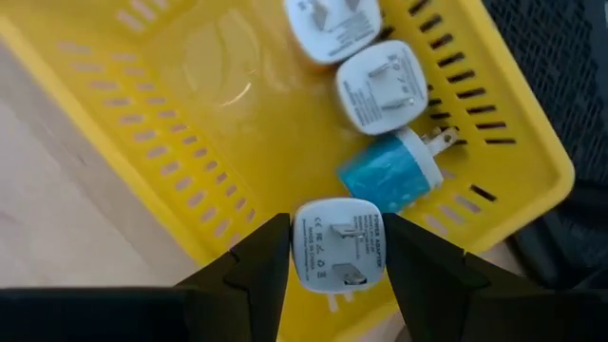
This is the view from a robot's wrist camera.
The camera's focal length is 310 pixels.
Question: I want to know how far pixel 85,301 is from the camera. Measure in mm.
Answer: Around 35 mm.

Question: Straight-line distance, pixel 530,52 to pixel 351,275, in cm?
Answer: Around 46.2 cm.

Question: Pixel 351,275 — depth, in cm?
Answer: Around 9.6 cm.

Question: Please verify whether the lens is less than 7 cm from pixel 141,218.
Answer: No.

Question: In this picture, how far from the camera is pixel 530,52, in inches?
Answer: Around 16.0 in.

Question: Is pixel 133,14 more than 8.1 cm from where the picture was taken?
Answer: Yes.

